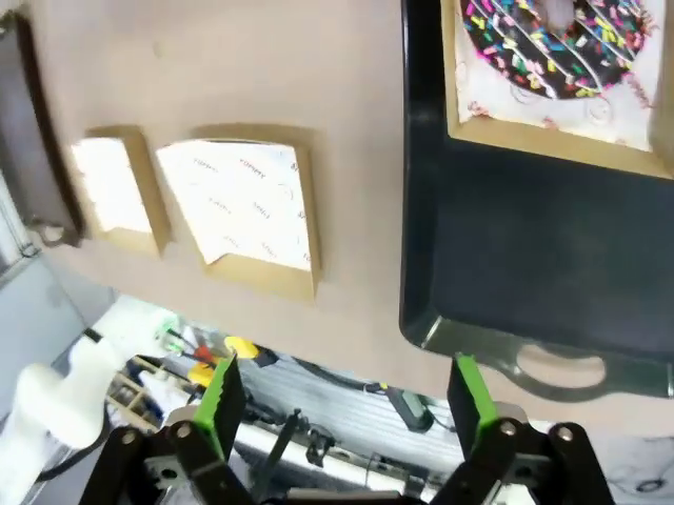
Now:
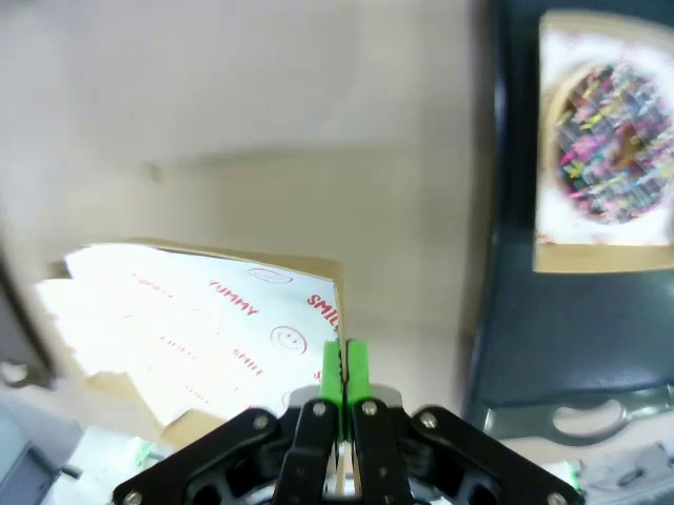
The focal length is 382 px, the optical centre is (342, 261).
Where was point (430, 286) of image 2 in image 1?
[369, 157]
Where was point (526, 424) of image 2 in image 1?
[480, 348]
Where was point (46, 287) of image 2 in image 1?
[80, 150]
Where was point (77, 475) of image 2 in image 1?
[97, 338]
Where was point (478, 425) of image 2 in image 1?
[425, 332]
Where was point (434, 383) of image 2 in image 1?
[383, 272]
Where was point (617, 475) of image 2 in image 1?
[638, 478]
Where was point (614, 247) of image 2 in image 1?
[568, 133]
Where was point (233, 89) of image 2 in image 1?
out of view
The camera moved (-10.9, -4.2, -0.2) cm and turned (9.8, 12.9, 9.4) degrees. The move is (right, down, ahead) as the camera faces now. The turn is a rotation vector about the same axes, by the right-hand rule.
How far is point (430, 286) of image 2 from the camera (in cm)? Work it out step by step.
Same point in image 1: (369, 157)
Lens distortion: small
Corrected for the turn = (369, 157) rotated by (-9.8, -12.9, -9.4) degrees = (271, 228)
Disparity in x = 271 - 430 = -159 px
Pixels from centre = 271 - 342 = -71 px
Depth = (focal length * move right - pixels from centre * move ahead) / disparity = (382 * (-10.9) - (-71) * (-0.2)) / (-159) = (-4163.8 - 14.2) / (-159) = -4178 / (-159) = 26.3 cm
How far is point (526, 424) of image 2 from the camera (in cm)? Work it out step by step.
Same point in image 1: (480, 348)
Lens distortion: too large to triangulate
Depth: about 30.3 cm
